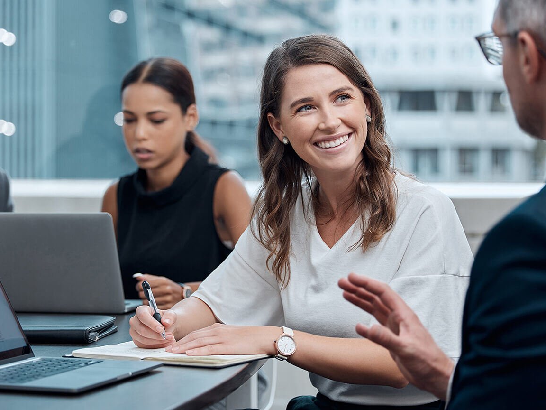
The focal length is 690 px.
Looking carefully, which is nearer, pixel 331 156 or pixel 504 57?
pixel 504 57

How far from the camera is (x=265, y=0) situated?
369 cm

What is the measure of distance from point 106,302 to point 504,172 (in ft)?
8.12

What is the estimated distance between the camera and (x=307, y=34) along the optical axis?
1.78 metres

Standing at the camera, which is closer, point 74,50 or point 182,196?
point 182,196

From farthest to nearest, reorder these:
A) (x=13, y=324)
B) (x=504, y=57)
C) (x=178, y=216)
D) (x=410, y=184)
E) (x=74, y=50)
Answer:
(x=74, y=50), (x=178, y=216), (x=410, y=184), (x=13, y=324), (x=504, y=57)

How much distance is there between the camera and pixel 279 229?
1.72m

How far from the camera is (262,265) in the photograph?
1734mm

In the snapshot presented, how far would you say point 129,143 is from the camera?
8.65 ft

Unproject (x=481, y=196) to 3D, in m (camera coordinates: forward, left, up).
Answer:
(3.20, -0.96, 0.04)

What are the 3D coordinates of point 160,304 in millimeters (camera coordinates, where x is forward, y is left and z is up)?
(1961, 322, -284)

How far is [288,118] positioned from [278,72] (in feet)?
0.39

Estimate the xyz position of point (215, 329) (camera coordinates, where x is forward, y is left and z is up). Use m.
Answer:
(1.41, 0.12, -0.25)

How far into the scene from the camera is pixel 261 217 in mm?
1773

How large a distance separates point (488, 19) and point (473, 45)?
0.14 meters

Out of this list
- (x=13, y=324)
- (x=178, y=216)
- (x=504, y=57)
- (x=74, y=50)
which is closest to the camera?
(x=504, y=57)

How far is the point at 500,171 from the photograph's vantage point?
3623 millimetres

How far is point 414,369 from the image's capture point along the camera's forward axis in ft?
3.31

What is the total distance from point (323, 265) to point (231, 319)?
0.93 feet

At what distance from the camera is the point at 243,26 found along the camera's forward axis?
3.77 metres

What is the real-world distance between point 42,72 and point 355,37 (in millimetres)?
1799

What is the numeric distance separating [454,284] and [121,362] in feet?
2.27
